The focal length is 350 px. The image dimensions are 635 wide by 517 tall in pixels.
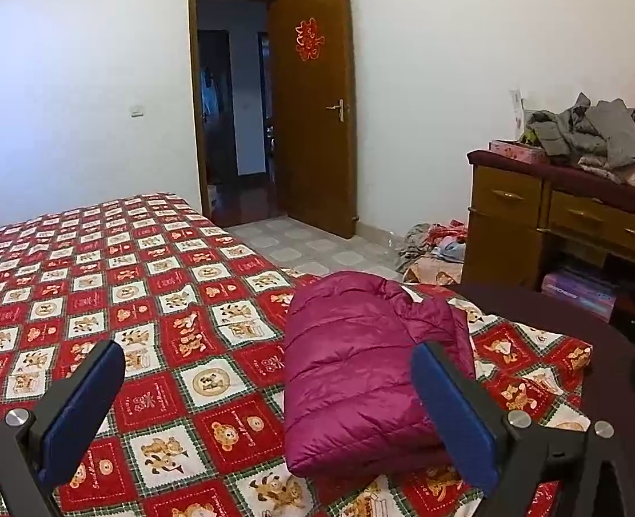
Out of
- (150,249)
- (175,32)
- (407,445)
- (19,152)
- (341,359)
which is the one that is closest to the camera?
(407,445)

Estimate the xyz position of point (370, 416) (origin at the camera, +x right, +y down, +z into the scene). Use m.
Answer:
(0.050, 0.140, 0.296)

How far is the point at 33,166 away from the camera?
1.528 meters

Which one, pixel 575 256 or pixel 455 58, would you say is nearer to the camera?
pixel 575 256

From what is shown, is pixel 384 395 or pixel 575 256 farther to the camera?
pixel 575 256

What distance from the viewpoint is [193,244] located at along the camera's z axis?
2.932 ft

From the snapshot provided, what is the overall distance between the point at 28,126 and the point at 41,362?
1813 mm

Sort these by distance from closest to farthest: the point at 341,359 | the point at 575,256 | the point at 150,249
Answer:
the point at 341,359 < the point at 150,249 < the point at 575,256

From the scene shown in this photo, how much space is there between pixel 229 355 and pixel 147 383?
124 mm

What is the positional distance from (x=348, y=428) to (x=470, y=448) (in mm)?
227

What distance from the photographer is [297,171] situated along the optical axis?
2.774 metres

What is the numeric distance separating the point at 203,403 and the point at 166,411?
0.048m

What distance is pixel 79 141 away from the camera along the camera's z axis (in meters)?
1.690

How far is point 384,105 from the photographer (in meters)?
2.009

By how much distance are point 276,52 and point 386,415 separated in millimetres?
2767

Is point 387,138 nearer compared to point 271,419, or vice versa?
point 271,419

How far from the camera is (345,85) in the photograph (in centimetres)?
209.1

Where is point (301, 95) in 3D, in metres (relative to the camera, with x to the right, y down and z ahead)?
(-0.091, -1.179, 2.420)

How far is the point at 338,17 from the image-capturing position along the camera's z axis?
1899 millimetres

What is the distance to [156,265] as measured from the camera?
76.9 cm

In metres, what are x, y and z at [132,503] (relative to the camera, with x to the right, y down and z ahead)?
(-0.171, 0.247, 0.258)

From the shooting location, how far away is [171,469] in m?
0.305

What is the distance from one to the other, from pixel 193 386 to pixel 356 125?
6.948 feet
